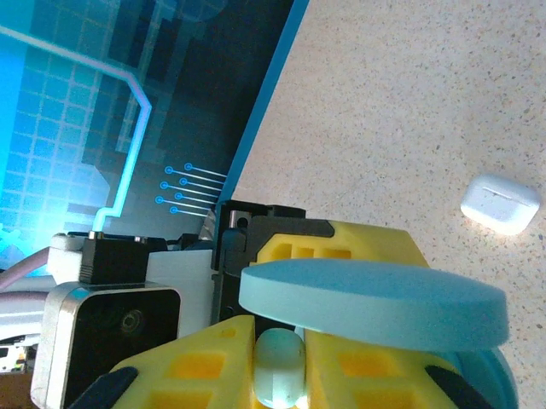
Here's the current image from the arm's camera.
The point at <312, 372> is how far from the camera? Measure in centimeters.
7.2cm
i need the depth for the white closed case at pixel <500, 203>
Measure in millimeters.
293mm
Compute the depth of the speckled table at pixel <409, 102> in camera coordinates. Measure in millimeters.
412mm
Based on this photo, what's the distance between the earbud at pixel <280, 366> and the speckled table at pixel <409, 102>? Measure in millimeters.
407mm
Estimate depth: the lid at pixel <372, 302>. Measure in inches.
2.2in
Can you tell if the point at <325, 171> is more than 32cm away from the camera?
yes
